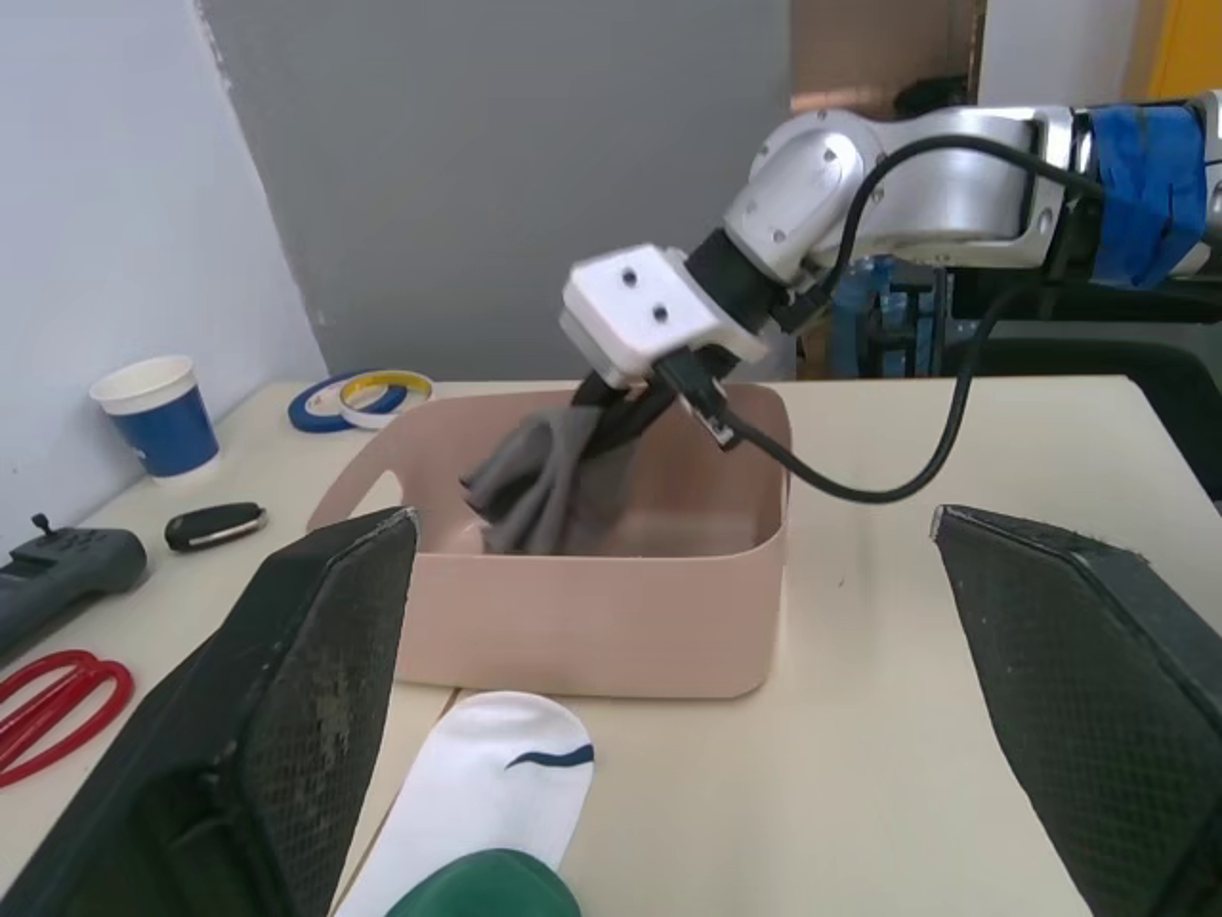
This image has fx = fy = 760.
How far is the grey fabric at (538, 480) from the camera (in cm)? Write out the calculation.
True span ≈ 8.8 cm
Opposite edges: (464, 480), (629, 480)
Span in pixels = 629 - 464 = 165 px
Distance = focal length · true span / span in pixels = 760 · 8.8 / 165 = 40.5 cm
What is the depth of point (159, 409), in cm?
64.0
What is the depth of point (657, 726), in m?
0.364
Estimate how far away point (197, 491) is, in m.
0.659
